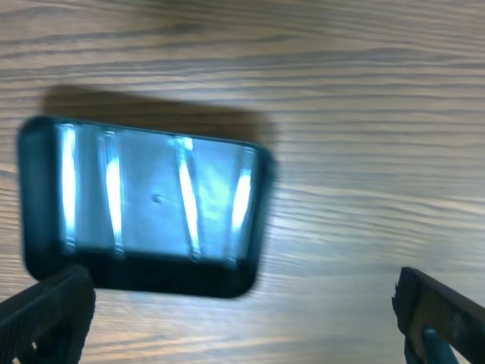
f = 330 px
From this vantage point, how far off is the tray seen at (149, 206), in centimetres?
28.4 centimetres.

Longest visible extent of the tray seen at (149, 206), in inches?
7.7 inches.

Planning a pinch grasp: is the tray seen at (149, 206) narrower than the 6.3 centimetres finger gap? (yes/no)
No.

